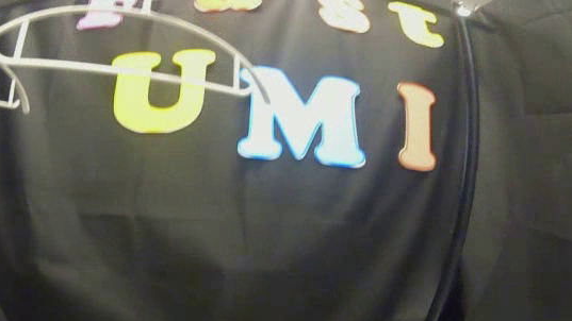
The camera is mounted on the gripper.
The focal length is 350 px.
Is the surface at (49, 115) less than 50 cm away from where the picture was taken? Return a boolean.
false
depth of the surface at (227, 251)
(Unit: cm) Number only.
82.9
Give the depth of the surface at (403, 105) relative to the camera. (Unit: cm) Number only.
100.8
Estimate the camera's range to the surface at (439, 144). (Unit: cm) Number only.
103.3
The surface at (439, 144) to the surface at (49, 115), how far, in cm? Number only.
117.9
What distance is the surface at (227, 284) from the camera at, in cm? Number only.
81.9
